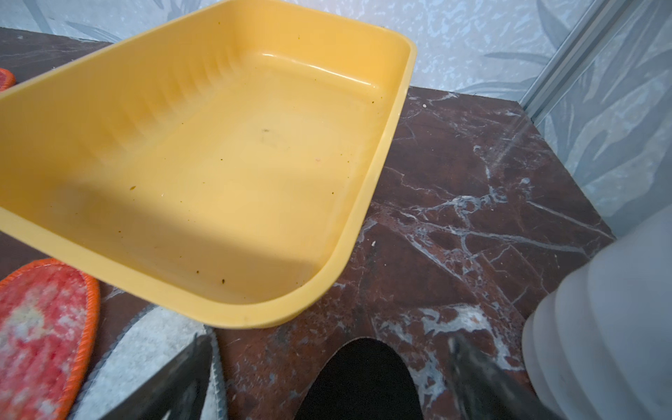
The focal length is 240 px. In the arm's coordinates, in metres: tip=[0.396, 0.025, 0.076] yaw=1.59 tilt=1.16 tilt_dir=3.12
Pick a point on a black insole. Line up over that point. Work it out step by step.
Black insole: pixel (359, 382)
Spot straight below the gripper: (319, 371)
Error right in the picture ≈ 0.024 m
Error up in the picture ≈ -0.004 m
Picture right, in the arm's axes = (cos(yaw), sin(yaw)) = (cos(1.59), sin(1.59)) = (-0.019, 1.000)
Picture up, in the arm's axes = (-sin(yaw), cos(yaw)) = (-1.000, -0.019)
Move = error right · picture right + error up · picture up = 0.024 · (-0.019, 1.000) + (-0.004) · (-1.000, -0.019) = (0.004, 0.024) m
Target = tip + move = (0.396, 0.025) + (0.004, 0.024) = (0.400, 0.049) m
Length of the move = √(0.004² + 0.024²) = 0.024 m
Lined up before moving (within 0.02 m)? 0.024 ≥ 0.02, so no
